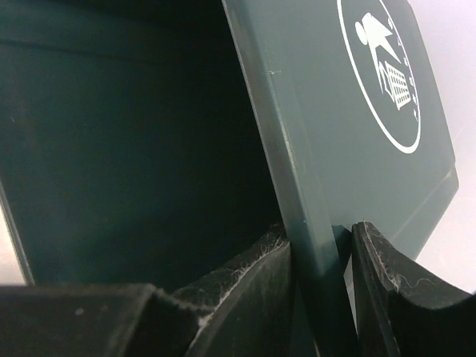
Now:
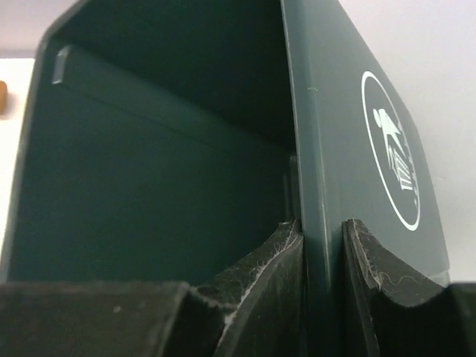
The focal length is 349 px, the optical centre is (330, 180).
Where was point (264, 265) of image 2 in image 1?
on the gripper
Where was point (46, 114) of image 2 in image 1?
out of view
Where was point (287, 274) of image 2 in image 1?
on the gripper
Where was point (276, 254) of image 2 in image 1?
on the gripper
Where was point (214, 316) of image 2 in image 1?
on the gripper
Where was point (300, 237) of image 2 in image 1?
on the gripper
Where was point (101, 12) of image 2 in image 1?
out of view
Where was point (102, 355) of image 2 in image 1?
on the gripper
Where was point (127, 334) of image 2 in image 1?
on the gripper
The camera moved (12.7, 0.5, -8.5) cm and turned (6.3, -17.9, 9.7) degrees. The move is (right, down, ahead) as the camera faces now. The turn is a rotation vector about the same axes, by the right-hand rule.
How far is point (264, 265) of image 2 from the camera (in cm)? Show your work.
In image 1: it moves with the camera, so can't triangulate
Depth by eye ≈ 8.9 cm
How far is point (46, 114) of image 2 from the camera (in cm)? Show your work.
In image 1: out of view, so can't triangulate
Depth by eye ≈ 27.6 cm
